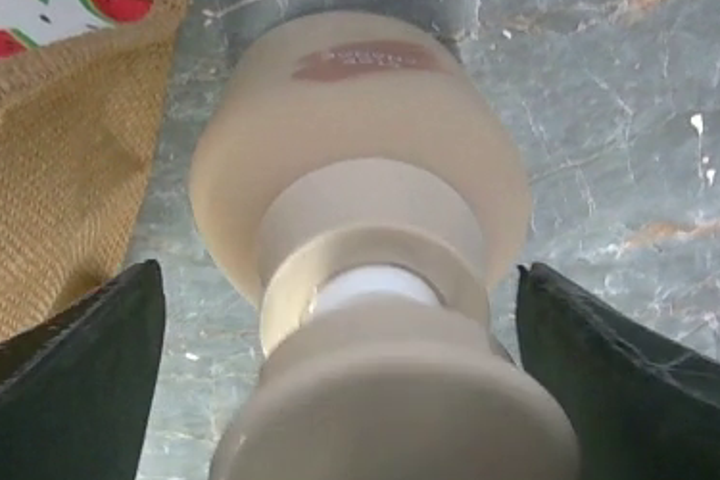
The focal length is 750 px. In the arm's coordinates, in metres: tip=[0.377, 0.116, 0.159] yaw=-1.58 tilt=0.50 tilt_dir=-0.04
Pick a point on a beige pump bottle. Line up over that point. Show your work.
Beige pump bottle: at (396, 469)
Where the gripper would land: (338, 288)
Error right in the picture ≈ 0.007 m
Error up in the picture ≈ 0.006 m (measured in the arm's xy plane; from this camera angle, the point appears below the landing spot)
Picture right, in the arm's axes = (cos(yaw), sin(yaw)) = (cos(-1.58), sin(-1.58)) = (-0.009, -1.000)
Picture up, in the arm's axes = (-sin(yaw), cos(yaw)) = (1.000, -0.009)
Move = error right × picture right + error up × picture up = 0.007 × (-0.009, -1.000) + 0.006 × (1.000, -0.009) = (0.006, -0.007) m
New position = tip + move = (0.377, 0.116) + (0.006, -0.007) = (0.383, 0.109) m
Distance to move = √(0.006² + (-0.007)²) = 0.009 m
Already lined up (within 0.02 m)? 0.009 < 0.02, so yes
